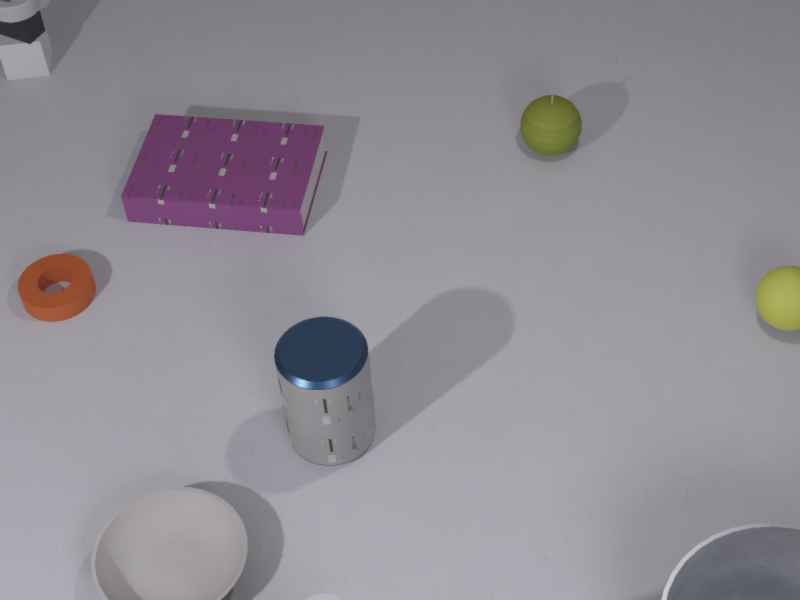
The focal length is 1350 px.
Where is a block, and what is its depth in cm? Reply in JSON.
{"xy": [26, 57], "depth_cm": 145.5}
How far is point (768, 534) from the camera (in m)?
0.95
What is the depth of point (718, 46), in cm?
145.7
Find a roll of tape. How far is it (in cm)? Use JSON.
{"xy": [60, 300], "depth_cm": 122.7}
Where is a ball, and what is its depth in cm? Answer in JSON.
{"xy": [780, 297], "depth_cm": 115.2}
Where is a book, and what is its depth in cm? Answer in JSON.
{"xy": [226, 174], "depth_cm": 130.6}
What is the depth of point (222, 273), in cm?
126.6
